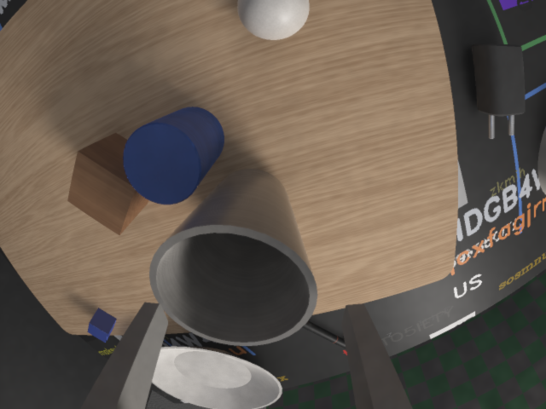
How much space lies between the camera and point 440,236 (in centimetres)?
18.0

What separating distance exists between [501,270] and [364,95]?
215mm

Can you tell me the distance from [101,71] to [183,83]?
0.059 meters

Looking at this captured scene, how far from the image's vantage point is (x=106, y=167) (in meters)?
0.124

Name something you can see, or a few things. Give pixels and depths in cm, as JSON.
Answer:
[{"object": "cube", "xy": [101, 325], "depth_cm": 22.3}, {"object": "pen", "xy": [324, 334], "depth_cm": 22.1}, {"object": "plate", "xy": [214, 378], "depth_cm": 27.6}, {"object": "block", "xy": [105, 185], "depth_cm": 12.7}, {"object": "cylinder", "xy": [173, 154], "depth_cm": 10.8}, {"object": "plug", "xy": [499, 82], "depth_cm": 10.7}]

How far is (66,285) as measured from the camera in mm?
226

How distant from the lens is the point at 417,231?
0.178 meters

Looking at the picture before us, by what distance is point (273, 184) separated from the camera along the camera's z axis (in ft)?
0.480

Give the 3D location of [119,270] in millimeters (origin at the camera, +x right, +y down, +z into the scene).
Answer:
(-132, 56, 208)

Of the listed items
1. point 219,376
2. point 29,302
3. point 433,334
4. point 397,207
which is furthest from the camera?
point 29,302

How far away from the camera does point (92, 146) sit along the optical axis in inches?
5.09

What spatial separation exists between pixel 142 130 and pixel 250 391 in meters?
0.308

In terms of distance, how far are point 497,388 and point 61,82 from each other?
695 mm

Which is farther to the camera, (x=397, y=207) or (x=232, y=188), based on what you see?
(x=397, y=207)

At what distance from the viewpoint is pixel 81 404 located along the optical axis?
1.104 ft

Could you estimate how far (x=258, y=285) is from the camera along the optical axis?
14.3cm

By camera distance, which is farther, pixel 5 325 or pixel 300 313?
pixel 5 325

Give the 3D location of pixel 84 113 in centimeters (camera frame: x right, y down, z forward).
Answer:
(-12.5, -6.0, 14.8)
